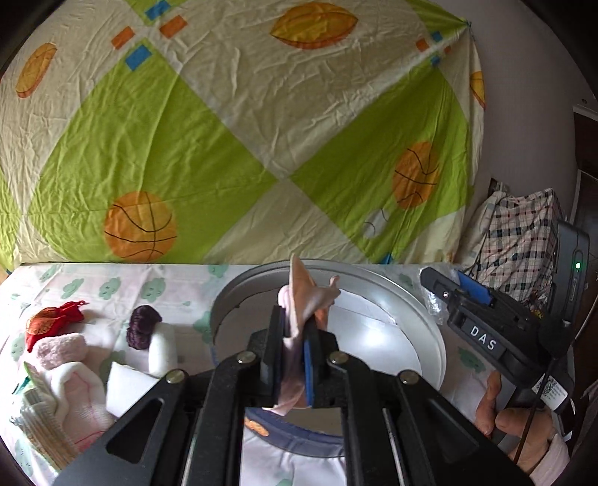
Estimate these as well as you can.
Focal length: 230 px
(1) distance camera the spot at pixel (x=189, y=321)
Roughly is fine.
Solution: 0.28 m.
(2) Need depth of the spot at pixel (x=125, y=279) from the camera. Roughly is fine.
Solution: 0.33 m.
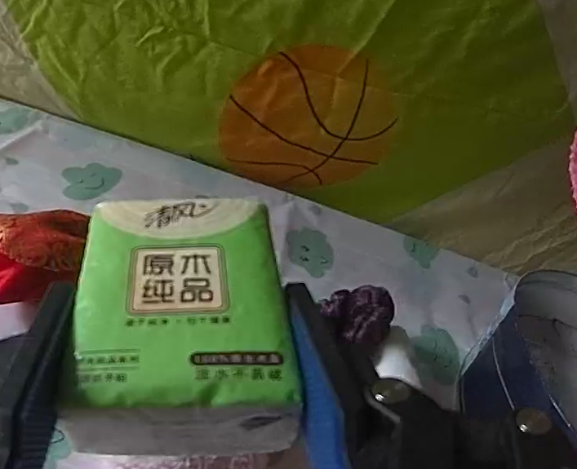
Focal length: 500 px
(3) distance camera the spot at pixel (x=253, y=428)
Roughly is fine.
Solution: 0.10 m.
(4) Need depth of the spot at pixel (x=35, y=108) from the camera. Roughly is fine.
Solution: 0.44 m.
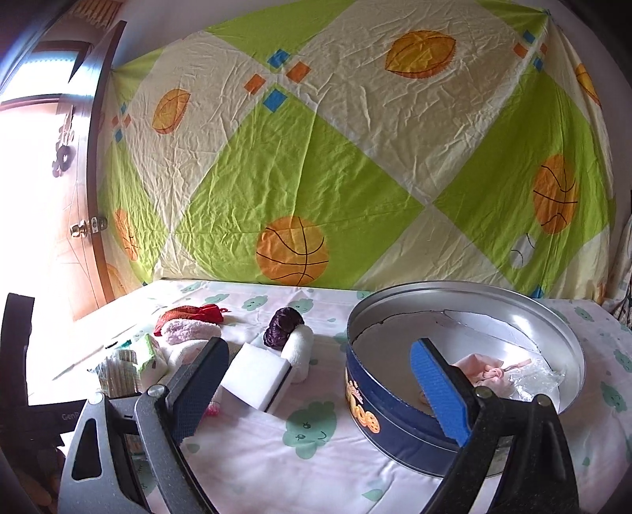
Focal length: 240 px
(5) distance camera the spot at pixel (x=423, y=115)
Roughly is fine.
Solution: 0.31 m.
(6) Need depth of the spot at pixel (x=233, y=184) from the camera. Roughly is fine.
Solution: 0.43 m.
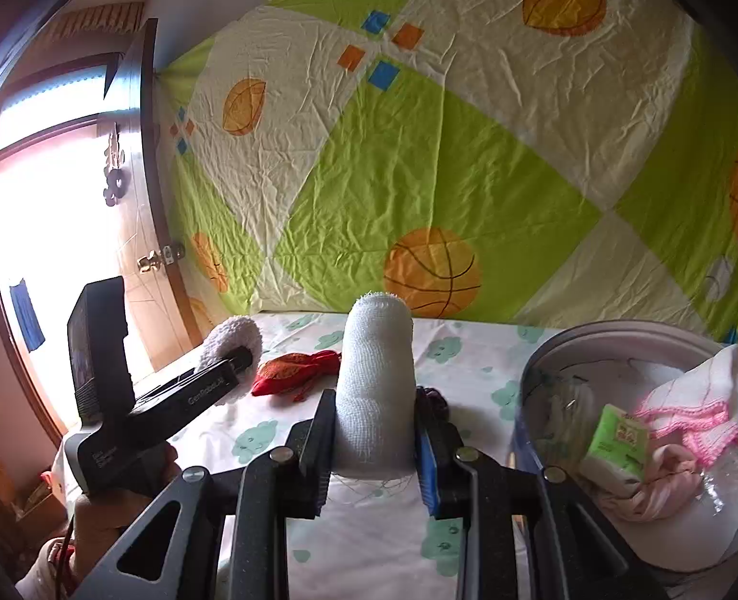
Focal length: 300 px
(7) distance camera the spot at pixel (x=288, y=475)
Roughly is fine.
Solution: 0.07 m.
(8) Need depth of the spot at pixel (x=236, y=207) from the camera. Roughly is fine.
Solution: 0.55 m.
